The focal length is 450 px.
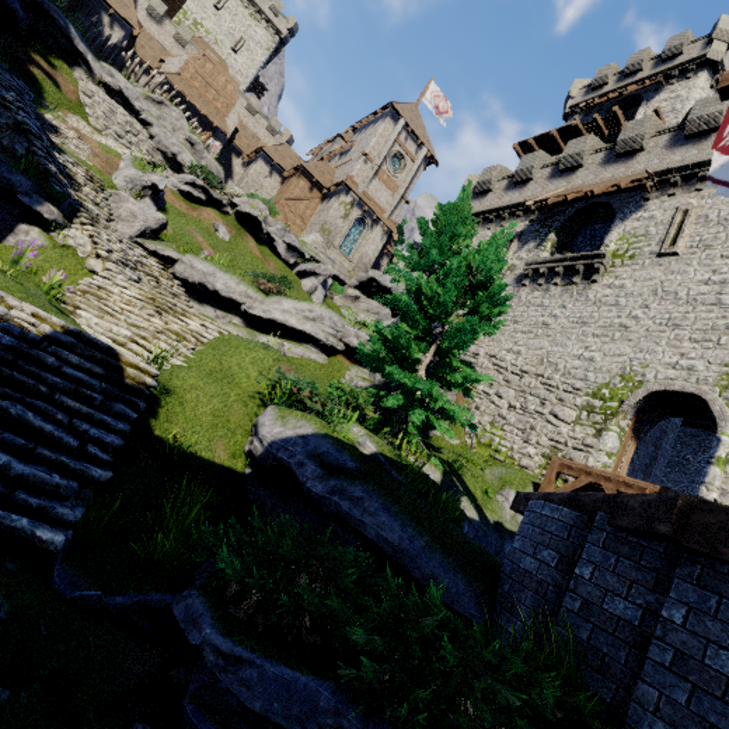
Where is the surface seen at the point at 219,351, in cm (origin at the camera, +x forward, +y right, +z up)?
(1199, -379, 32)

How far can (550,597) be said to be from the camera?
16.9 ft

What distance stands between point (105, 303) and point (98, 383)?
6.11 meters

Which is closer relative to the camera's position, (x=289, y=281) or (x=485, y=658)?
(x=485, y=658)

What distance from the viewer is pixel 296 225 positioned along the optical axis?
40898 millimetres

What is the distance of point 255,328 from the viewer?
57.3ft

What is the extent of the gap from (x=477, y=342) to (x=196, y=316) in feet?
44.9

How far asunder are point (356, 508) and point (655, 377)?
1358 centimetres

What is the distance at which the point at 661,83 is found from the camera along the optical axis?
31.1 m

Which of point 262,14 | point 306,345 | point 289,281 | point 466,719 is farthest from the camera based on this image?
point 262,14

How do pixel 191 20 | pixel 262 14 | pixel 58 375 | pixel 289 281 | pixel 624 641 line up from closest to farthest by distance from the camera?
1. pixel 624 641
2. pixel 58 375
3. pixel 289 281
4. pixel 191 20
5. pixel 262 14

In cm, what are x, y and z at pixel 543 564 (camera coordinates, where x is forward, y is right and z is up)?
(541, 224, -251)

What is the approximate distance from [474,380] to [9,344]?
32.8ft

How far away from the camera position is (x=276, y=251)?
28.8 meters

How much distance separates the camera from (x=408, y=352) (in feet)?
38.5

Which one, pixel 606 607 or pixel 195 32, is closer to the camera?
pixel 606 607

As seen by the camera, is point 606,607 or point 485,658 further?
point 606,607

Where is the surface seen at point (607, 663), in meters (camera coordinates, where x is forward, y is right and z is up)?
(4.14, 2.37, -2.92)

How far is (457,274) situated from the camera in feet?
41.1

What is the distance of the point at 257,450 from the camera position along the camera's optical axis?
885 centimetres

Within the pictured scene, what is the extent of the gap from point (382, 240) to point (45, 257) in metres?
32.1

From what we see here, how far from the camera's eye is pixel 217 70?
3908 centimetres

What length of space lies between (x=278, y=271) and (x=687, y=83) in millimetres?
29340
